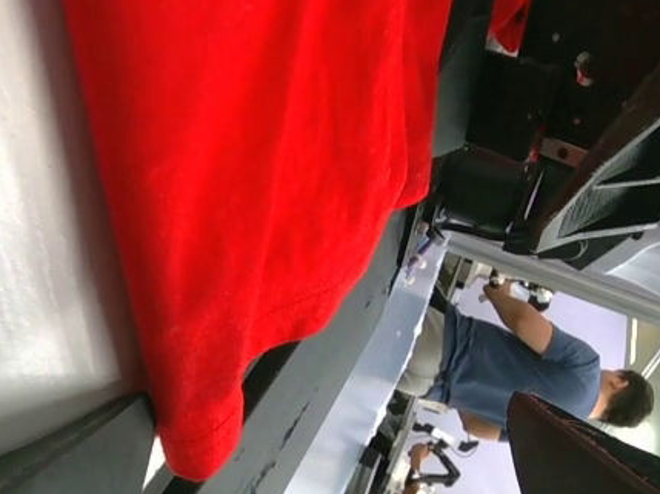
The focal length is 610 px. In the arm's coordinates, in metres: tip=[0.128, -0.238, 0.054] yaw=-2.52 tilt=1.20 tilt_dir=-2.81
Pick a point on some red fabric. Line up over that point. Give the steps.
Red fabric: pixel (260, 93)
Where the gripper would land: (234, 369)
Offset right in the image: about 0.044 m
Offset up in the image: about 0.050 m
Image right, in the arm's axes = (cos(yaw), sin(yaw)) = (cos(-2.52), sin(-2.52)) = (-0.813, -0.582)
Image up, in the arm's axes = (-sin(yaw), cos(yaw)) = (0.582, -0.813)
Move = offset right * image right + offset up * image up = 0.044 * (-0.813, -0.582) + 0.050 * (0.582, -0.813) = (-0.007, -0.066) m
Target = tip + move = (0.128, -0.238) + (-0.007, -0.066) = (0.121, -0.304) m
Length of the move = sqrt((-0.007)^2 + (-0.066)^2) = 0.066 m
Lined up to begin with (within 0.02 m)? 0.066 >= 0.02, so no
